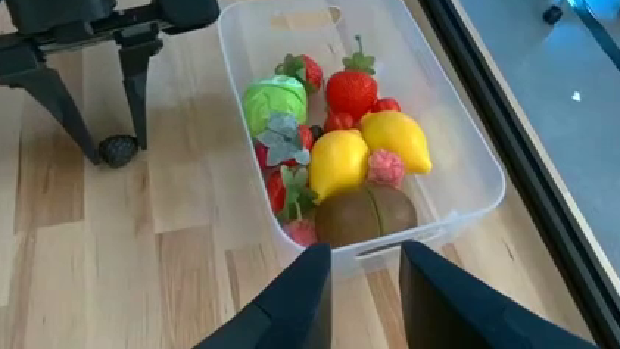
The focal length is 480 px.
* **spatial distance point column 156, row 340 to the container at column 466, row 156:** 22.8 cm.
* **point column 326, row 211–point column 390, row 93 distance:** 12.9 cm.
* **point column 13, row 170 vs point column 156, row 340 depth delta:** 5.1 cm.
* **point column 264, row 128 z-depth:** 33.9 cm.
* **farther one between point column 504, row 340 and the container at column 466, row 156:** The container at column 466, row 156.
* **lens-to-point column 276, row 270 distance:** 31.8 cm.
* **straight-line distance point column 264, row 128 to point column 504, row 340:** 28.9 cm.
